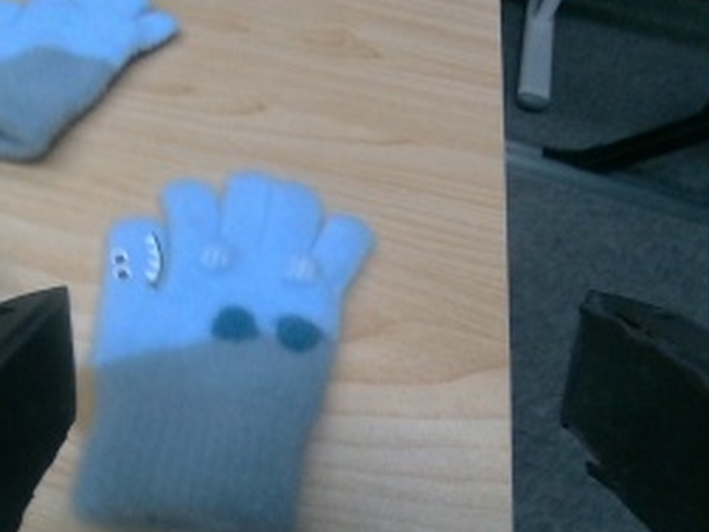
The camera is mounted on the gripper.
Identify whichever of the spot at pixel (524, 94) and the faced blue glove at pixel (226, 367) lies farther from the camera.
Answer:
the spot at pixel (524, 94)
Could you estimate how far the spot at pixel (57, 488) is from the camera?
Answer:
14.8 cm
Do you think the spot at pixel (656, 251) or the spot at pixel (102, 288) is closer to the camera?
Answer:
the spot at pixel (102, 288)
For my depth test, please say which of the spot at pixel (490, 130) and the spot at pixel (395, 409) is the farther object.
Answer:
the spot at pixel (490, 130)
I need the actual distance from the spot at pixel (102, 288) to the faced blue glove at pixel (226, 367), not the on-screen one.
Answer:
5.0 cm
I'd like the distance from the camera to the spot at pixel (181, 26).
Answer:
29.5 cm
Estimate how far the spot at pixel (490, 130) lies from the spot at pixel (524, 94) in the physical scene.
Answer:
121.6 cm
